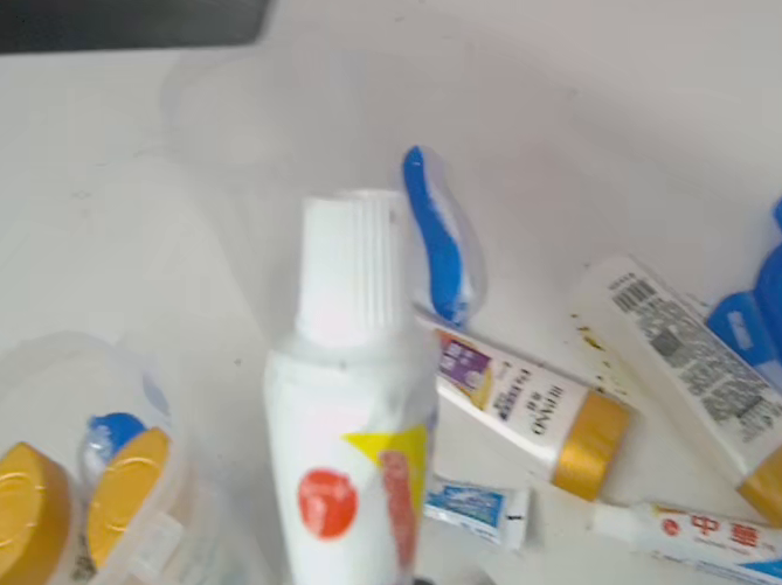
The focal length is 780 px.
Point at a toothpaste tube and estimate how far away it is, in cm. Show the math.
Pixel: (348, 425)
Opposite edges: (274, 474), (426, 474)
Apparent size = 426 − 274 = 152 px
Actual size ≈ 1.4 cm
Distance from the camera = focal length × actual size ÷ apparent size = 780 × 1.4 ÷ 152 = 7.2 cm
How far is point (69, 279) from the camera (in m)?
0.432
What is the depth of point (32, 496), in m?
0.221
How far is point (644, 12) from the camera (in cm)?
50.1
